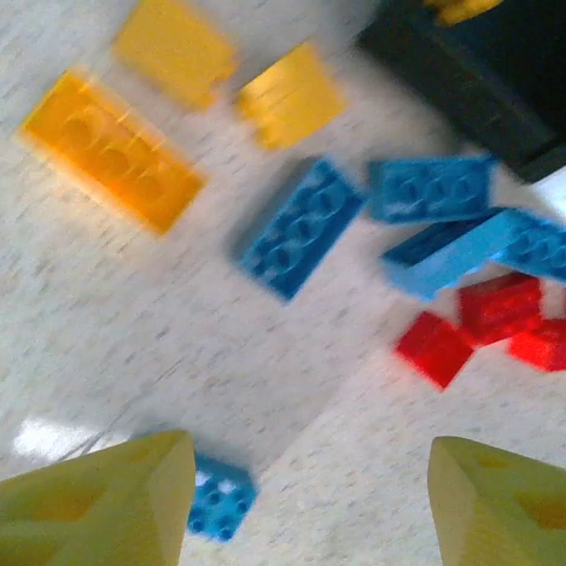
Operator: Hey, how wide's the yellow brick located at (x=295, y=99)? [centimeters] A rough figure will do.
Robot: 4 cm.
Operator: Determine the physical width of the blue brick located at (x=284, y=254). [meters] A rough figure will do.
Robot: 0.03 m.
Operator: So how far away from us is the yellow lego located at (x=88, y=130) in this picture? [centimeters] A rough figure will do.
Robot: 18 cm.
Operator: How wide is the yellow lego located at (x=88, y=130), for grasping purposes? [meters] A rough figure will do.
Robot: 0.03 m.
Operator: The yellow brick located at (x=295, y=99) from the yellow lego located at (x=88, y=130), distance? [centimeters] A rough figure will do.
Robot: 8 cm.
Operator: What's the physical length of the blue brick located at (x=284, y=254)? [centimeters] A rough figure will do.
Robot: 6 cm.
